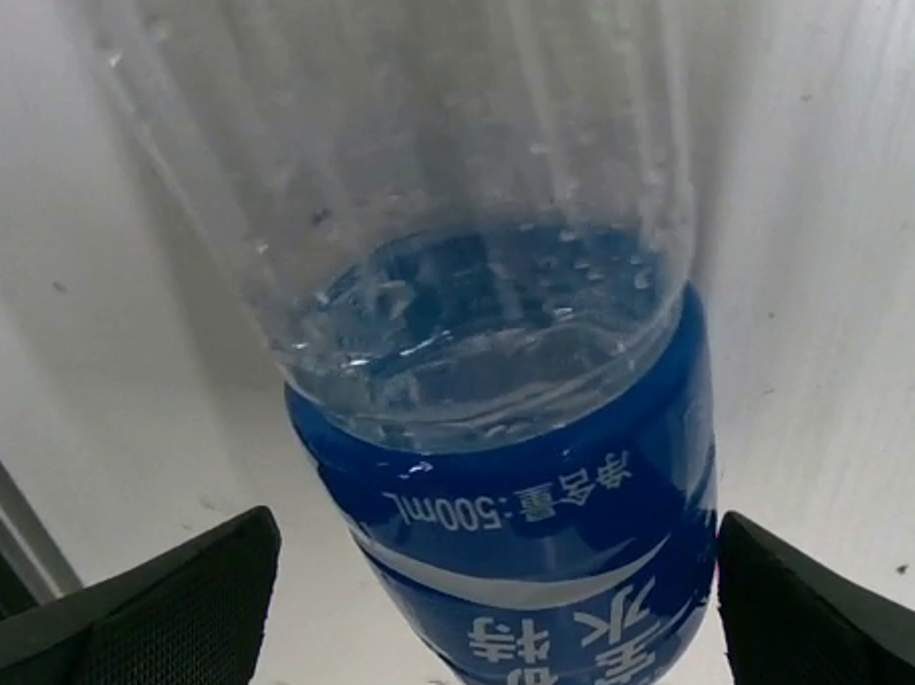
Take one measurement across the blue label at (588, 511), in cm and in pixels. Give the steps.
Real size ≈ 5.5 cm
Edge pixels: (373, 567), (713, 480)
Size in pixels = √((713 - 373)² + (567 - 480)²) = 351 px
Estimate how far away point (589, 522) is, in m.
0.108
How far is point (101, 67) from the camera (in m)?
0.130
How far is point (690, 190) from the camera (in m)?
0.134
